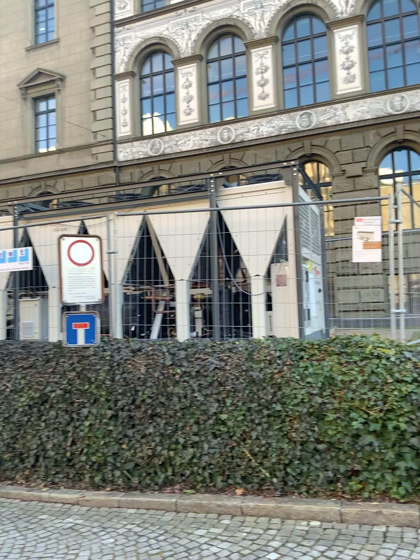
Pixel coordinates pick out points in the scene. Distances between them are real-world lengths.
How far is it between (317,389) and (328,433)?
0.37m

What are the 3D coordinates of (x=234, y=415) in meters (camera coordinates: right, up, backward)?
(0.23, -1.33, -4.35)

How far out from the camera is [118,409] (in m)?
4.84

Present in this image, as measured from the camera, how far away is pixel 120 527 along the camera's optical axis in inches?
152

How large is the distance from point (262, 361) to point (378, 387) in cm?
106

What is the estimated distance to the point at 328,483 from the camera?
3.99 meters

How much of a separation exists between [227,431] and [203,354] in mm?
781

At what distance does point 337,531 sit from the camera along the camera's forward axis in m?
3.51

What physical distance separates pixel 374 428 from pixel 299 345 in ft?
3.22

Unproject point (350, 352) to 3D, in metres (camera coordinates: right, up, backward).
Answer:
(1.26, -0.70, -4.17)

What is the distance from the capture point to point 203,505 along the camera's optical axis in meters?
4.13

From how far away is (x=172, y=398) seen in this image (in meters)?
4.64

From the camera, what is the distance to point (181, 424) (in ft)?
14.9

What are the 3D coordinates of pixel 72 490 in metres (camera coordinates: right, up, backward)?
(-1.40, -2.20, -4.74)

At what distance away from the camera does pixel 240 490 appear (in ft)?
14.0

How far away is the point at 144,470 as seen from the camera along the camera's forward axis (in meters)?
4.66
